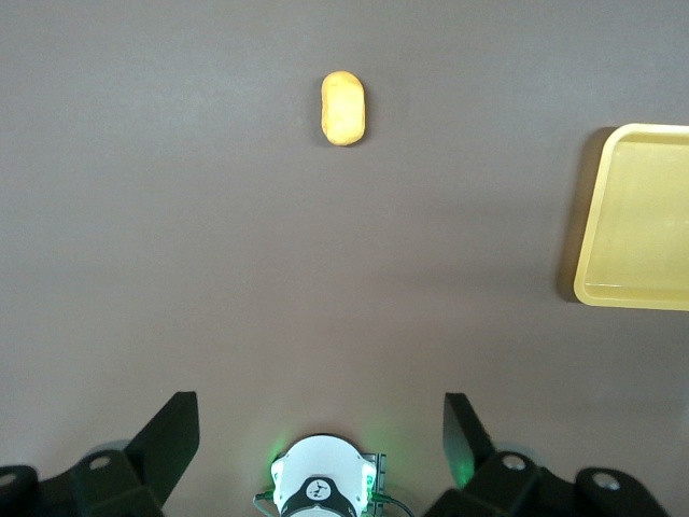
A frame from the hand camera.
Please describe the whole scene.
A robot gripper looks down on a plain grey surface, with its black fingers and a white, green-lit device at the bottom edge. A small, yellow, rounded oblong object lies toward the top, and a yellow tray is partly visible on the right.
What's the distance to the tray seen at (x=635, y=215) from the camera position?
around 59.5 cm
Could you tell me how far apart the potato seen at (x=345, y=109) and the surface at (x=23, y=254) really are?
around 55.9 cm
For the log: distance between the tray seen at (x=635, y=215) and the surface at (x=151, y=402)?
around 82.4 cm
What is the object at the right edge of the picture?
It is a shallow yellow tray with rounded corners, partly cut off by the edge.
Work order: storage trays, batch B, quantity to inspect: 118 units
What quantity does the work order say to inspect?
The work order says to inspect 118 units.
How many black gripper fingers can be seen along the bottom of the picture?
Two gripper fingers.
